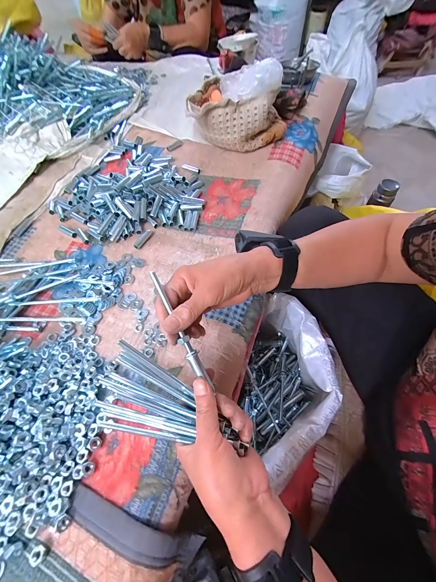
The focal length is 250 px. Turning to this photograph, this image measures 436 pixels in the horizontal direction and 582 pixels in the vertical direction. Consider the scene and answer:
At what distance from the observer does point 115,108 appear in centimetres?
69.8

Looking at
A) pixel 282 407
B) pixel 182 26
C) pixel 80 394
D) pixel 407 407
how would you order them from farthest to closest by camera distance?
pixel 182 26 > pixel 282 407 > pixel 80 394 > pixel 407 407

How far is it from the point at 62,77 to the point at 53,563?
1.04m

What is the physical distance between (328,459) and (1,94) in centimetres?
114.9

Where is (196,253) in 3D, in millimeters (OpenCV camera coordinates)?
(-38, -65, 431)

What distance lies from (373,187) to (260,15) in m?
1.36

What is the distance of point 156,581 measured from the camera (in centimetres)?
23.6

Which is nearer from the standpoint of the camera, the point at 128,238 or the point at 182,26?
the point at 128,238

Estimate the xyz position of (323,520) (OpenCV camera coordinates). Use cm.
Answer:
(16.4, 35.6, 38.8)

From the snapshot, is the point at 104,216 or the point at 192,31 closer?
the point at 104,216

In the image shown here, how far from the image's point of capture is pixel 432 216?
270 mm

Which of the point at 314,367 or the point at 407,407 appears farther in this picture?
the point at 314,367

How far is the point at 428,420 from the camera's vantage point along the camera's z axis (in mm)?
253

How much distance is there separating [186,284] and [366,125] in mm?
1815

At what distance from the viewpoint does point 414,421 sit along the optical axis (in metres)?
0.27

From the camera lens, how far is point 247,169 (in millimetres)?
538

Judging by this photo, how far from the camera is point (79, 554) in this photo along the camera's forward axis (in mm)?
239

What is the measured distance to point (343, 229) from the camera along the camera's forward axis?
329 mm

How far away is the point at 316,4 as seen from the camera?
1.65 meters

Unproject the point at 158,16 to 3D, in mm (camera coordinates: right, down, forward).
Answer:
(-232, -1065, 971)

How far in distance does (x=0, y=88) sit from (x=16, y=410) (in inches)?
33.25

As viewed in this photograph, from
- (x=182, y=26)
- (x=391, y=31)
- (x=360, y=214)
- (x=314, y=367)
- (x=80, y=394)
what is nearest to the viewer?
(x=80, y=394)

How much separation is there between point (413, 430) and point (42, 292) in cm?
54.1
